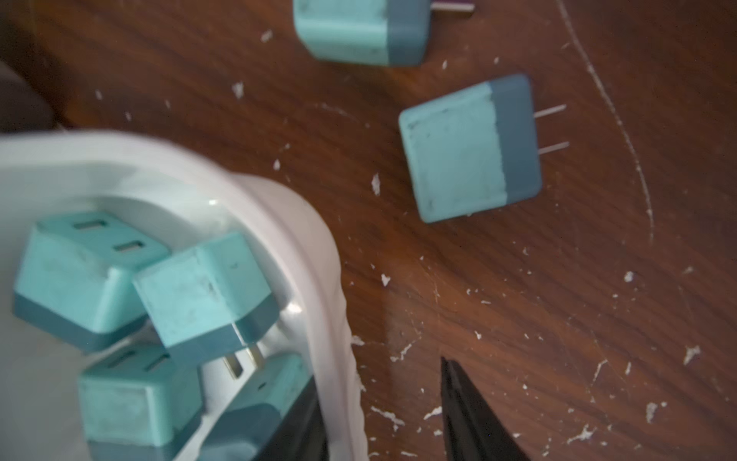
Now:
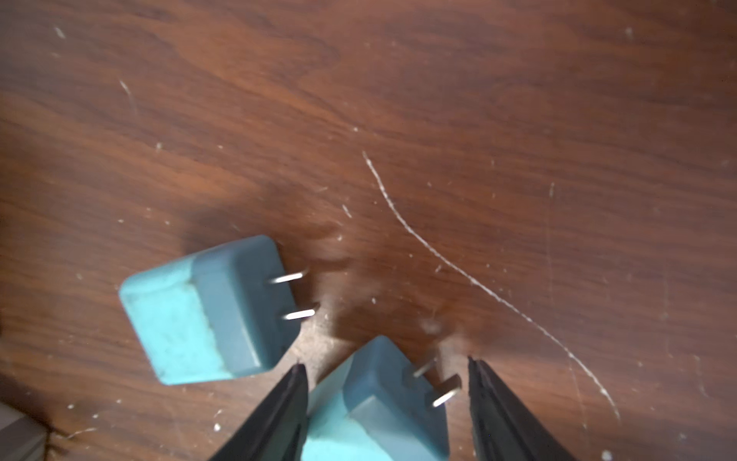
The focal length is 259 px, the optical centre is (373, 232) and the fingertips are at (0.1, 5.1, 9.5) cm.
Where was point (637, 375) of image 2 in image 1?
[679, 202]
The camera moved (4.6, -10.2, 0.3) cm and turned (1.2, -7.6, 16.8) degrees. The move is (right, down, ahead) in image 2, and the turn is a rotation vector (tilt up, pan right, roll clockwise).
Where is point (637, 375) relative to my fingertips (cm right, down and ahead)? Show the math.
Same point in image 1: (679, 202)
Lens distortion: small
Corrected for the turn = (679, 202) rotated by (-1.2, 7.6, -16.8) degrees = (747, 94)
Disparity in y = 94 - 375 = -281 px
Pixels from centre = 94 - 232 = -138 px
Depth = (focal length * move down - pixels from centre * move ahead) / disparity = (259 * (-10.2) - (-138) * 0.3) / (-281) = (-2641.8 - (-41.4)) / (-281) = -2600.4 / (-281) = 9.3 cm
Right of the camera: about 9.6 cm
Down from the camera: about 4.8 cm
From the fingertips = (right, down, depth) - fingertips = (9.6, 4.8, 9.3) - (0.1, 5.1, 9.5) = (9.5, -0.3, -0.2) cm
If I closed now, would that point be between the fingertips? no
